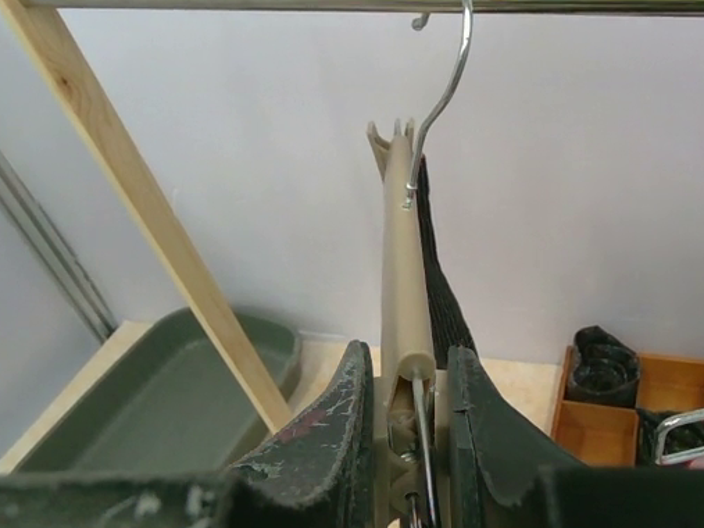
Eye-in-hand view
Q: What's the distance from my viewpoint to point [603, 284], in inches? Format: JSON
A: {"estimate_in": 25.9}
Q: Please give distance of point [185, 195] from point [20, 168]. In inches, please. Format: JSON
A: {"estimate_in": 10.0}
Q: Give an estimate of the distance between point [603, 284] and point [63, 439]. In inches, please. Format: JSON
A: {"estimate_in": 27.6}
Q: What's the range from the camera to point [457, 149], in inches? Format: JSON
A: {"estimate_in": 24.5}
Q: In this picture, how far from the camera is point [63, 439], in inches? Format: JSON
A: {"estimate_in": 32.2}
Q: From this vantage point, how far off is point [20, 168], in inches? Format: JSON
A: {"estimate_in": 35.5}
